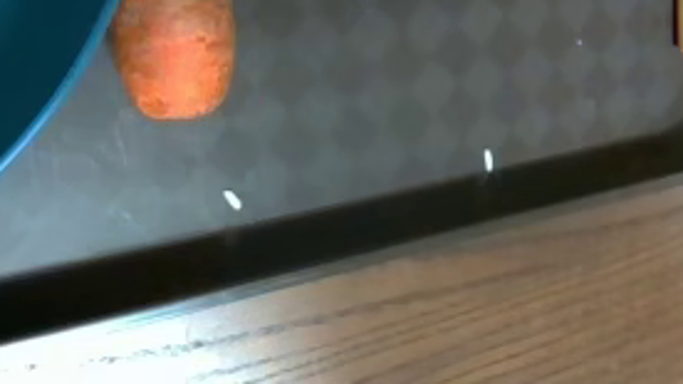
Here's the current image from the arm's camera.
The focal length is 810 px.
the spot at pixel (x=73, y=377) z distance from camera: 218 millimeters.
range the spot at pixel (x=619, y=38) to the spot at pixel (x=73, y=377): 196 millimeters.
camera-to-spot at pixel (x=38, y=26) distance: 160 millimeters.
depth at the spot at pixel (x=619, y=38): 260 millimeters.
the spot at pixel (x=508, y=211) z-depth: 251 millimeters.
